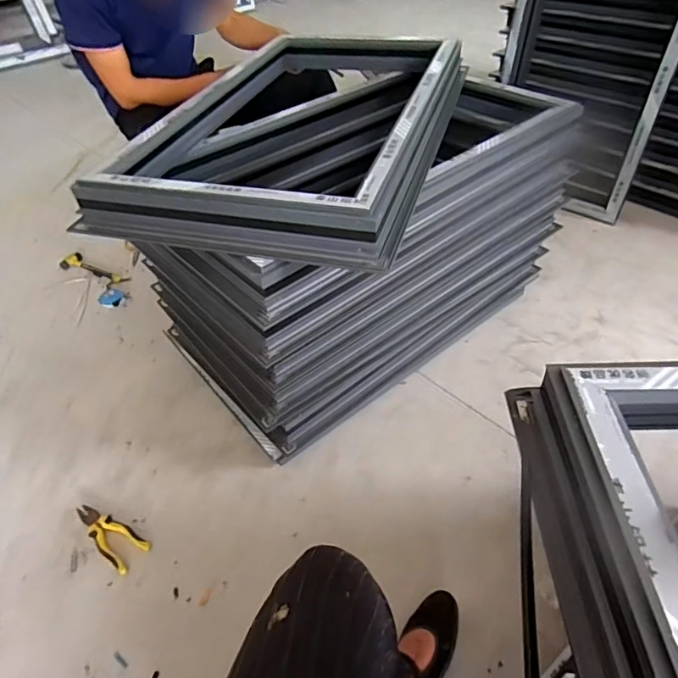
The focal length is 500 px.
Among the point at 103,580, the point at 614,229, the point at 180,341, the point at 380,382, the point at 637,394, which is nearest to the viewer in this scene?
the point at 637,394

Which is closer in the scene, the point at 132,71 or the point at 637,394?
the point at 637,394

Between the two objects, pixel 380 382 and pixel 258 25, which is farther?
pixel 258 25

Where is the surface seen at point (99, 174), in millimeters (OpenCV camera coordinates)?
(-386, -266, 818)

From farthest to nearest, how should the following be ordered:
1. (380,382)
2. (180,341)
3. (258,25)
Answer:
(258,25), (180,341), (380,382)

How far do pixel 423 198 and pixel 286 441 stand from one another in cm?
55.9

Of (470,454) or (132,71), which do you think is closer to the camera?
(470,454)

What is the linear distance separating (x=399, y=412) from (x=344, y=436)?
0.14 meters

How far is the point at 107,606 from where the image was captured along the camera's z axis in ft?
3.08

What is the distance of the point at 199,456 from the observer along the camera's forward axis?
118.7 cm

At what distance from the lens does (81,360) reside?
56.19 inches

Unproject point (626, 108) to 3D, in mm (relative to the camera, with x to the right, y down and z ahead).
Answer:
(909, -725, 1567)

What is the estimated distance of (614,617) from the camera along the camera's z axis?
340mm

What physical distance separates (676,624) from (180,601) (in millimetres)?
869

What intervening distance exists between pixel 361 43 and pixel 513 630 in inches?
56.17

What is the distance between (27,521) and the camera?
1090 millimetres

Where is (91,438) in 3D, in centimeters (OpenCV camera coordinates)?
(-59.9, 24.2, 122.8)

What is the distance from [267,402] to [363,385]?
11.99 inches

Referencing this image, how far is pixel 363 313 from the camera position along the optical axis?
39.32 inches

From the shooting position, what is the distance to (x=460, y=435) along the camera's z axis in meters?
1.12

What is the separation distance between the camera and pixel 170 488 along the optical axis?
1.12 m

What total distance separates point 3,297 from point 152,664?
1339mm

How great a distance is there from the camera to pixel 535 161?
3.530ft
